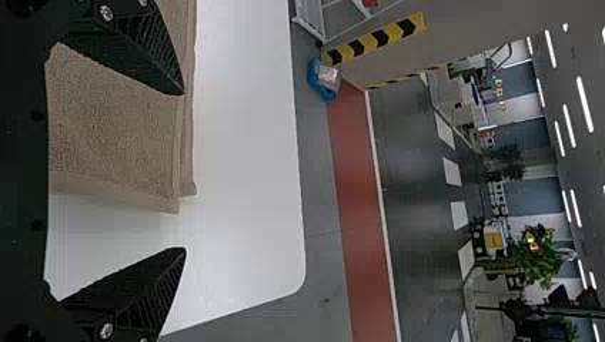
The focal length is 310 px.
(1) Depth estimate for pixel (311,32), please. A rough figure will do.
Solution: Maybe 2.28 meters.
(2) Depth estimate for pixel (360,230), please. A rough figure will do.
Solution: Maybe 2.54 meters.
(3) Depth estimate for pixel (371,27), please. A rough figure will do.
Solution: Maybe 2.22 meters.
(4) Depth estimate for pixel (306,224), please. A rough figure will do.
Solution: Maybe 1.91 meters.
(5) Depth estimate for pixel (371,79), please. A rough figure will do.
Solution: Maybe 2.81 meters.
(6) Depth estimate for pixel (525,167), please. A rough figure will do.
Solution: Maybe 12.28 meters.
